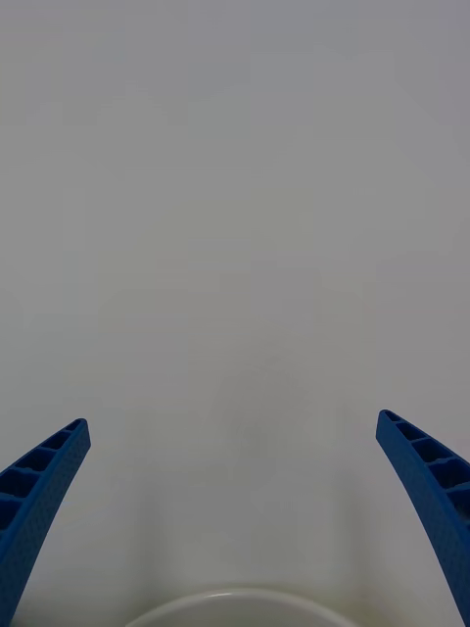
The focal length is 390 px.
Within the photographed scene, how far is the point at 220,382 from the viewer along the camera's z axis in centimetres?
21.2

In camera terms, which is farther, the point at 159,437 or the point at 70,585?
the point at 70,585

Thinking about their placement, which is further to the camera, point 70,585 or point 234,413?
point 70,585

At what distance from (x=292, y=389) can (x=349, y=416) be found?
0.034 metres

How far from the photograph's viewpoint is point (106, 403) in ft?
0.708

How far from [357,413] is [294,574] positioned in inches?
4.34

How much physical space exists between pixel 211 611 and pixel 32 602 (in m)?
0.112

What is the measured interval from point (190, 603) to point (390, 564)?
122 mm

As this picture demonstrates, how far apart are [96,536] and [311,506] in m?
0.132

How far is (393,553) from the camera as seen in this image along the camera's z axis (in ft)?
0.733

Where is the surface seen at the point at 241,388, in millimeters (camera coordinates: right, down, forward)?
(4, 41, 211)

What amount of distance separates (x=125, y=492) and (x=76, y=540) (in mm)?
48

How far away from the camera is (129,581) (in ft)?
0.771

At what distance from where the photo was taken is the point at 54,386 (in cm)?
21.6

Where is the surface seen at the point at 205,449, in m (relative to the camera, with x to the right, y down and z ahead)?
(-0.016, 0.076, 0.215)

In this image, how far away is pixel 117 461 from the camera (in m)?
0.220

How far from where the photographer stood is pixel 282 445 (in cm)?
21.2

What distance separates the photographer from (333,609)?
223 millimetres

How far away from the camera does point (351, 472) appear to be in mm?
213

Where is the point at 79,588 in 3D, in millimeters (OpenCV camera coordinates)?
(-95, 170, 236)
